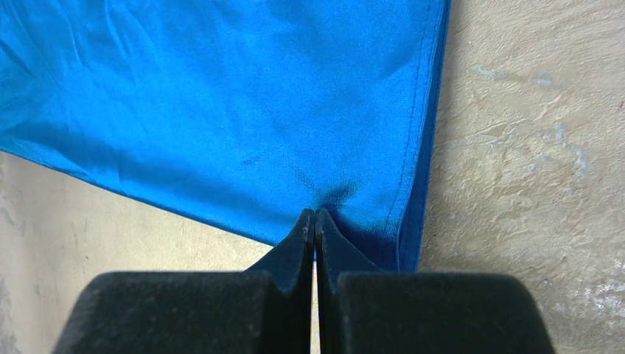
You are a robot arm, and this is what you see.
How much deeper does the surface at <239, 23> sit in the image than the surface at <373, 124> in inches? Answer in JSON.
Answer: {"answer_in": 1}
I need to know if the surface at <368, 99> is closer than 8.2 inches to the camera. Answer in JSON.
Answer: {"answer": true}
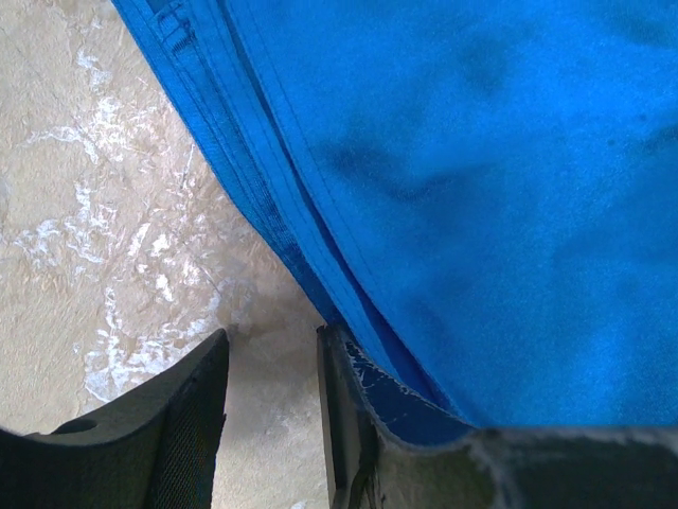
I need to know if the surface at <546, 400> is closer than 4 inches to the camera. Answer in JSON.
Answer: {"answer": false}
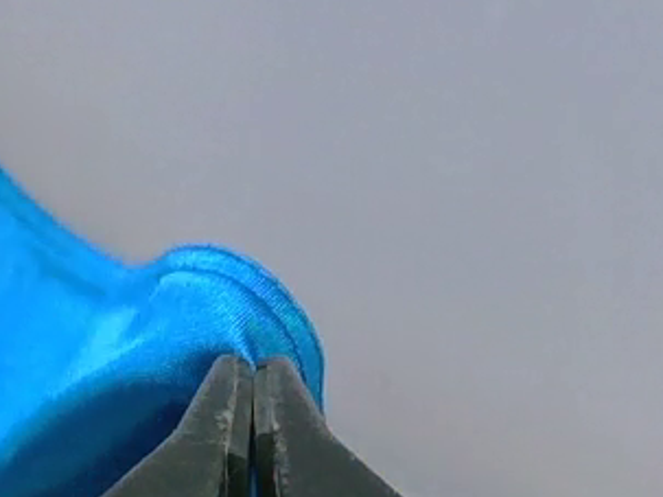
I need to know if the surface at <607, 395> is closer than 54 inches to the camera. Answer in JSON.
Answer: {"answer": true}
